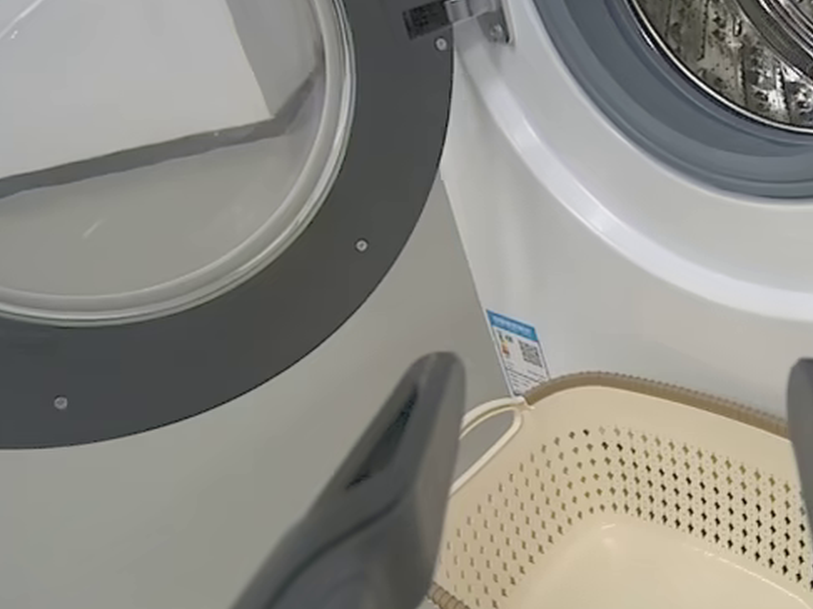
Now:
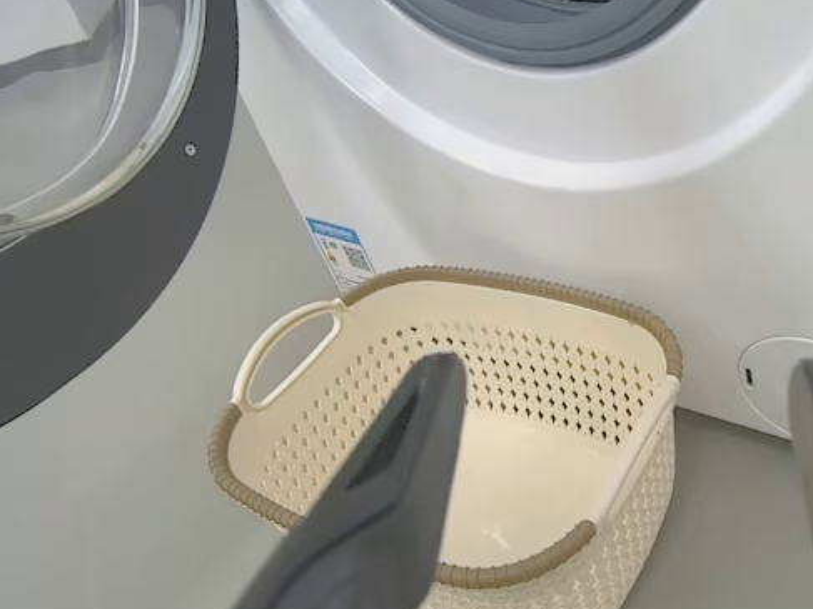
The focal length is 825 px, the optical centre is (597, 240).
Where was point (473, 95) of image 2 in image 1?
[680, 214]
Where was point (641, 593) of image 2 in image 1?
out of view
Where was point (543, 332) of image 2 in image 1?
[723, 452]
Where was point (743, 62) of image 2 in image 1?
out of view
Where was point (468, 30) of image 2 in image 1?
[685, 154]
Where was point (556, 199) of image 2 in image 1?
[756, 322]
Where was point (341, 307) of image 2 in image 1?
[523, 406]
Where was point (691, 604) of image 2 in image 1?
out of view
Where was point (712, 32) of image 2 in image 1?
out of view
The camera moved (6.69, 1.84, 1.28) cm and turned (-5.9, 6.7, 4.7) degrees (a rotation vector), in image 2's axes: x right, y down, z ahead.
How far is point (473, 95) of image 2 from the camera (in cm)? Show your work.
In image 1: (680, 214)
Lens distortion: small
Without the rotation = (680, 214) rotated by (5.9, -6.7, -4.7) degrees = (578, 126)
Disparity in x = 578 - 473 = 105 px
Pixels from centre = 578 - 597 = -19 px
Depth = (focal length * move right - pixels from centre * move ahead) / disparity = (825 * 6.69 - (-19) * 1.28) / 105 = (5519.25 - (-24.32)) / 105 = 5543.57 / 105 = 52.8 cm
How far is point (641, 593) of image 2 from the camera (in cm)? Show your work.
In image 1: out of view, so can't triangulate
Estimated depth: about 50.0 cm
